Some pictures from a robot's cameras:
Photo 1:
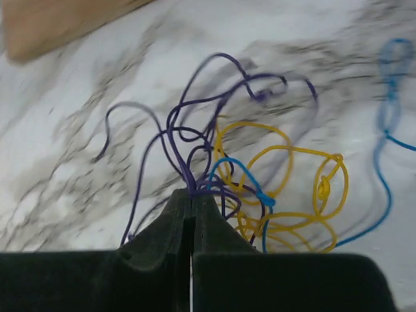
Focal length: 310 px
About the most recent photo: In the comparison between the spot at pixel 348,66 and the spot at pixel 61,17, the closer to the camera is the spot at pixel 348,66.
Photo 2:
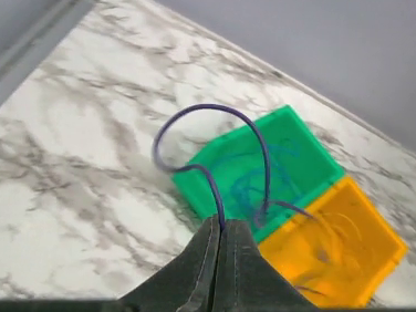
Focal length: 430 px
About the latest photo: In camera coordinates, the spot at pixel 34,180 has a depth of 47 cm.
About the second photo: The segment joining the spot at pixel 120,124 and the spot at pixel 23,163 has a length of 12 cm.
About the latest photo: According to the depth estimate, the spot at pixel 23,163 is 47 cm from the camera.
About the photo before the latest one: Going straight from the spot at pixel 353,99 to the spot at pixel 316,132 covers 3 cm.
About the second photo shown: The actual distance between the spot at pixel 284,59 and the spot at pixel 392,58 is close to 17 cm.
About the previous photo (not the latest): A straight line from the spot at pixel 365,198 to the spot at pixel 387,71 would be 7 cm long.
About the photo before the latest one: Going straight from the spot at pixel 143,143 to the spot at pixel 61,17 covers 13 cm.
